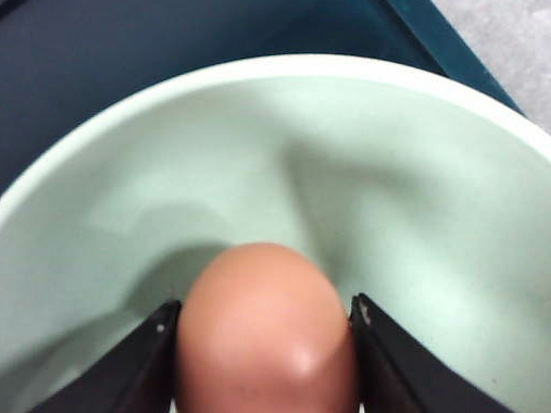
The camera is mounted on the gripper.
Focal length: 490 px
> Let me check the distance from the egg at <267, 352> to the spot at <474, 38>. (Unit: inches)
Around 4.2 in.
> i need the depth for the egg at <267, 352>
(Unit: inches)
Around 3.8 in.
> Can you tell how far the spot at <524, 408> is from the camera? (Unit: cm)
Around 11.0 cm.
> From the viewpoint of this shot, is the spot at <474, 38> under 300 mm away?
Yes.
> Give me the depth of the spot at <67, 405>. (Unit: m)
Around 0.079 m.
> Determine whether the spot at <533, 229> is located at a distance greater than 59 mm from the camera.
Yes.
